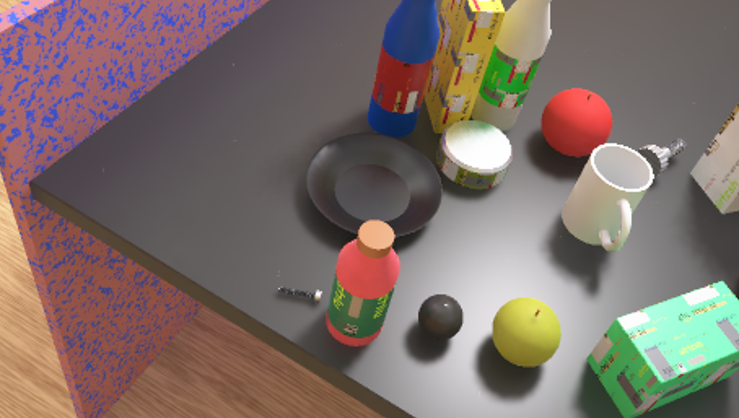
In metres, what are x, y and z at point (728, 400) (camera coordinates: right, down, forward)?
(0.347, 0.185, 0.729)

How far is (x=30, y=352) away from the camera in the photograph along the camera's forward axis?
130.0 cm

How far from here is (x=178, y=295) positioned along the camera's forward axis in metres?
1.273

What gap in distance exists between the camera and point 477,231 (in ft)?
2.674

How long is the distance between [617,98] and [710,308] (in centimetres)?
38.7

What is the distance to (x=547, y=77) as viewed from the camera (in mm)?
1005

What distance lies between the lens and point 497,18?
0.774 metres

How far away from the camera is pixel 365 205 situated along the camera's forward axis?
2.656ft

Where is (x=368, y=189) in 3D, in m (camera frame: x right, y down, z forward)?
(-0.001, -0.022, 0.825)

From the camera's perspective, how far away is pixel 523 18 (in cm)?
80.3

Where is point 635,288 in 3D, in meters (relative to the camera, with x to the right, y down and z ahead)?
(0.284, 0.084, 0.798)

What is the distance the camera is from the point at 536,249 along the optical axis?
2.663 ft

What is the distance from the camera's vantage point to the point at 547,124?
0.880 metres

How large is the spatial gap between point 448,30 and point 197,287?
39.2cm
